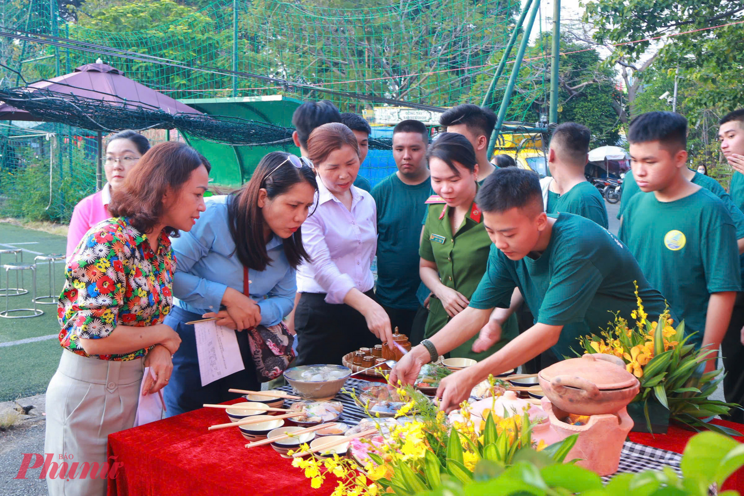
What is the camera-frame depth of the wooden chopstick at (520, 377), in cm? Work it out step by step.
Opposite edges: (498, 378), (537, 374)
Physical size across the line of sight ≈ 13.7 cm
Size in the image = sqrt((537 - 498)^2 + (378 - 374)^2) = 39 px
Focal length ≈ 550 px
Distance = focal length * physical size / size in the image = 550 * 13.7 / 39 = 193.2 cm
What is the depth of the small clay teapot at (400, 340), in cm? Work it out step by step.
Opposite edges: (382, 357), (405, 334)
Physical size across the line of sight ≈ 12.3 cm
Size in the image = sqrt((405 - 382)^2 + (357 - 334)^2) = 33 px
Distance = focal length * physical size / size in the image = 550 * 12.3 / 33 = 205.0 cm
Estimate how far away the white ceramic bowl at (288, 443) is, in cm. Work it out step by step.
Opposite edges: (267, 436), (315, 436)
Physical size across the line of sight ≈ 12.7 cm
Size in the image = 315 - 267 = 48 px
Distance = focal length * physical size / size in the image = 550 * 12.7 / 48 = 145.5 cm
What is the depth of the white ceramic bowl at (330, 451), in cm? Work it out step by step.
Opposite edges: (311, 447), (347, 442)
Physical size across the line of sight ≈ 9.5 cm
Size in the image = sqrt((347 - 311)^2 + (447 - 442)^2) = 36 px
Distance = focal length * physical size / size in the image = 550 * 9.5 / 36 = 145.1 cm
